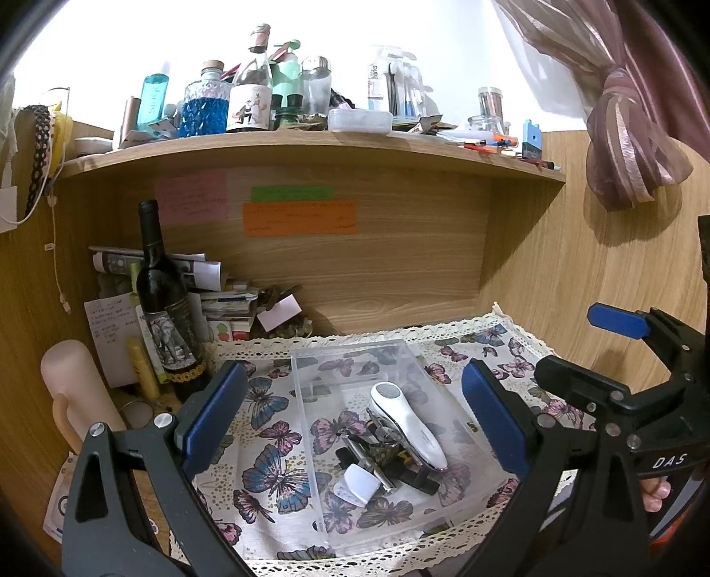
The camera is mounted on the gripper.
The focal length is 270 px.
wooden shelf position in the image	311,147
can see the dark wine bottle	1.
